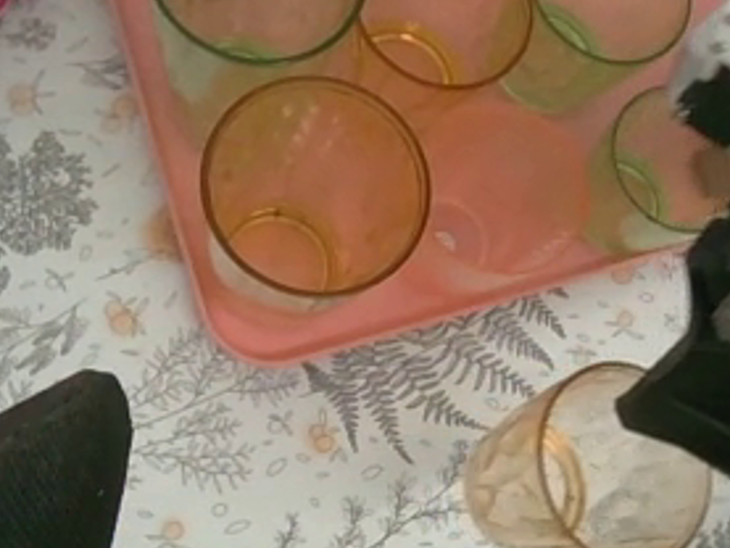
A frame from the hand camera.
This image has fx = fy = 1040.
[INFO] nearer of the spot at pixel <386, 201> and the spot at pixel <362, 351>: The spot at pixel <386, 201>.
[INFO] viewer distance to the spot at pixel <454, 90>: 44.3 cm.
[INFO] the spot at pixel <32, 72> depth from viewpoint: 50.7 cm.
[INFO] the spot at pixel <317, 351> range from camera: 49.4 cm.
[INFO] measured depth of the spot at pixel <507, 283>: 52.6 cm.
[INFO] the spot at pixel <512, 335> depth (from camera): 52.5 cm.
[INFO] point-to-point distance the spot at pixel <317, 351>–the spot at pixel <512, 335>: 10.3 cm.
